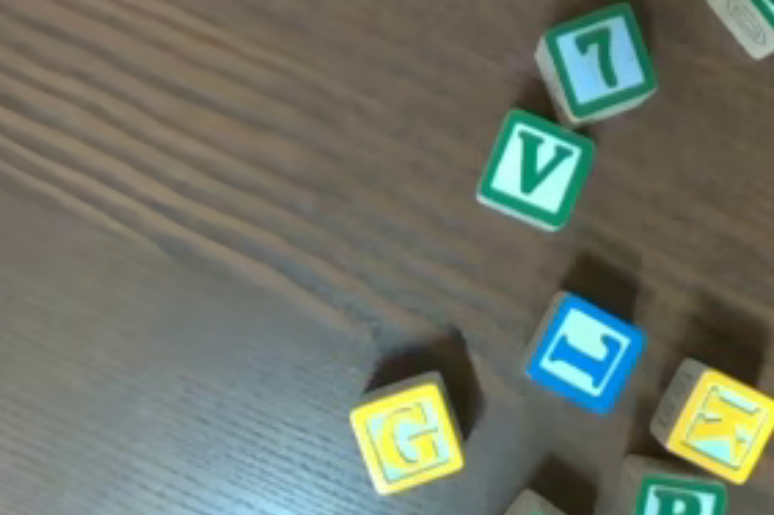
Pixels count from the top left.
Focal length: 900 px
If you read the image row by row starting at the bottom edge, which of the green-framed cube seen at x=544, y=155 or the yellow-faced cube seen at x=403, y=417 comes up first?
The yellow-faced cube.
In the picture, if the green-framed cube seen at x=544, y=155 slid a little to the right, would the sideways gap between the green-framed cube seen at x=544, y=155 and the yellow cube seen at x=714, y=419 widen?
No.
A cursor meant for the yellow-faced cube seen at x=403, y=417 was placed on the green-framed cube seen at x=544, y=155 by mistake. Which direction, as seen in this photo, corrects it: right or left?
Left.
